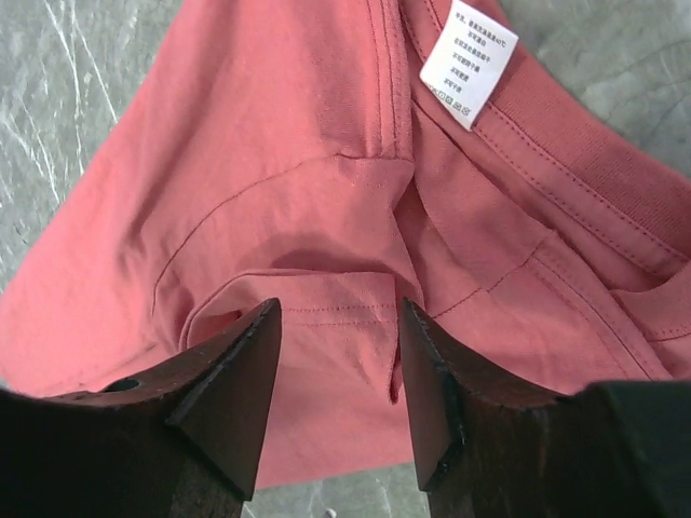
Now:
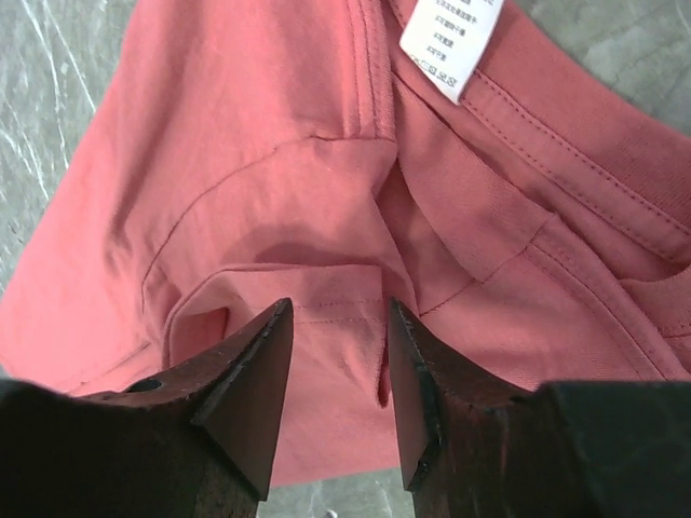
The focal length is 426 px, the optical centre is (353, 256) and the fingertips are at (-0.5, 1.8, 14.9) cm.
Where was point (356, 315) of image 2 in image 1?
[371, 318]
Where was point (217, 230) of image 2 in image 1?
[235, 237]
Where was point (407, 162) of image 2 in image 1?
[422, 180]
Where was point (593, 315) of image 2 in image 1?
[586, 322]
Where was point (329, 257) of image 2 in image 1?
[345, 264]
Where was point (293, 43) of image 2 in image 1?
[322, 70]
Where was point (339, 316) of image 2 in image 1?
[355, 319]
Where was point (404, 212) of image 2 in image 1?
[416, 224]
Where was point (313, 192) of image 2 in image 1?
[334, 205]
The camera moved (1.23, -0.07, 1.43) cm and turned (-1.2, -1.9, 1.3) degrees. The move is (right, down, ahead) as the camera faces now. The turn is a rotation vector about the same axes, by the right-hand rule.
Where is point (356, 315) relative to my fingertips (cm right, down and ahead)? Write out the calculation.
Match in image 1: (371, 318)
Lens distortion: small
Without the rotation = (371, 318) rotated by (1.2, 1.9, -1.3) degrees = (386, 308)
Parallax in x = 386 - 356 = 30 px
Pixels from centre = 386 - 353 = 33 px
Depth = (focal length · move right - pixels from centre · move ahead) / parallax = (426 · 1.23 - 33 · 1.43) / 30 = (523.98 - 47.19) / 30 = 476.79 / 30 = 15.9 cm
Right of the camera = (x - centre x) · depth / focal length = (356 - 353) · 15.9 / 426 = 0.1 cm
Down from the camera = (y - centre y) · depth / focal length = (315 - 256) · 15.9 / 426 = 2.2 cm
From the fingertips = (right, down, depth) - fingertips = (0.1, 2.2, 15.9) - (-0.5, 1.8, 14.9) = (0.6, 0.4, 1.0) cm
Between the fingers? yes
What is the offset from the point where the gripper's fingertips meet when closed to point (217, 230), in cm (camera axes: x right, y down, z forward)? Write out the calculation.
Match in image 1: (235, 237)
Lens distortion: small
Without the rotation = (235, 237) rotated by (1.2, 1.9, -1.3) degrees = (249, 231)
Parallax in x = 249 - 217 = 32 px
Pixels from centre = 249 - 353 = -104 px
Depth = (focal length · move right - pixels from centre · move ahead) / parallax = (426 · 1.23 - (-104) · 1.43) / 32 = (523.98 - (-148.72)) / 32 = 672.7 / 32 = 21.0 cm
Right of the camera = (x - centre x) · depth / focal length = (217 - 353) · 21.0 / 426 = -6.7 cm
Down from the camera = (y - centre y) · depth / focal length = (230 - 256) · 21.0 / 426 = -1.3 cm
From the fingertips = (right, down, depth) - fingertips = (-6.7, -1.3, 21.0) - (-0.5, 1.8, 14.9) = (-6.2, -3.1, 6.1) cm
Between the fingers? no
